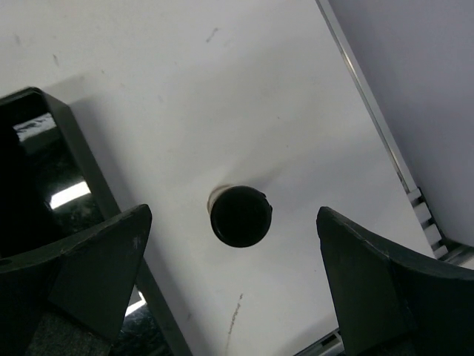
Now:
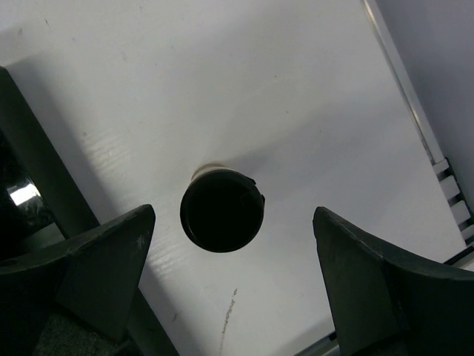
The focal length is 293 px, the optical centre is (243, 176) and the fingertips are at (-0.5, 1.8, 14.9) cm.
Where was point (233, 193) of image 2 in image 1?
[250, 203]
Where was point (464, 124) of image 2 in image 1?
[430, 160]
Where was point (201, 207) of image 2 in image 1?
[227, 211]
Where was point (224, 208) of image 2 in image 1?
[243, 213]
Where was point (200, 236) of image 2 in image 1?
[224, 233]
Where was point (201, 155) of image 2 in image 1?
[217, 178]
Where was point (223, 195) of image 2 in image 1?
[243, 203]
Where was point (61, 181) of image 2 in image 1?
[106, 195]
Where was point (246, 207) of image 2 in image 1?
[258, 213]
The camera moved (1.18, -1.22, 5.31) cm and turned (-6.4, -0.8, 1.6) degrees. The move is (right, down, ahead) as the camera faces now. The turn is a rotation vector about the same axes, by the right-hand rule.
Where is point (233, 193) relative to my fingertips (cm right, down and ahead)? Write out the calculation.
Match in image 1: (250, 203)
Lens distortion: small
Without the rotation = (250, 203) rotated by (6.4, 0.8, -1.6) degrees = (254, 170)
Parallax in y = 170 - 193 = -23 px
Pixels from centre = 170 - 176 = -6 px
Depth = (focal length * move down - pixels from centre * move ahead) / parallax = (293 * (-1.22) - (-6) * 5.31) / (-23) = (-357.46 - (-31.86)) / (-23) = -325.6 / (-23) = 14.2 cm
Right of the camera = (x - centre x) * depth / focal length = (233 - 243) * 14.2 / 293 = -0.5 cm
Down from the camera = (y - centre y) * depth / focal length = (193 - 176) * 14.2 / 293 = 0.8 cm
Offset = (right, down, depth) - fingertips = (-0.5, 0.8, 14.2) - (-0.5, 1.8, 14.9) = (0.0, -1.0, -0.7) cm
Between the fingers? maybe
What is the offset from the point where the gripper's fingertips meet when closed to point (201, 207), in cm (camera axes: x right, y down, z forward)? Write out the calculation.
Match in image 1: (227, 211)
Lens distortion: small
Without the rotation = (227, 211) rotated by (6.4, 0.8, -1.6) degrees = (232, 178)
Parallax in x = 232 - 201 = 31 px
Pixels from centre = 232 - 243 = -11 px
Depth = (focal length * move right - pixels from centre * move ahead) / parallax = (293 * 1.18 - (-11) * 5.31) / 31 = (345.74 - (-58.41)) / 31 = 404.15 / 31 = 13.0 cm
Right of the camera = (x - centre x) * depth / focal length = (201 - 243) * 13.0 / 293 = -1.9 cm
Down from the camera = (y - centre y) * depth / focal length = (207 - 176) * 13.0 / 293 = 1.4 cm
Offset = (right, down, depth) - fingertips = (-1.9, 1.4, 13.0) - (-0.5, 1.8, 14.9) = (-1.4, -0.4, -1.9) cm
Between the fingers? maybe
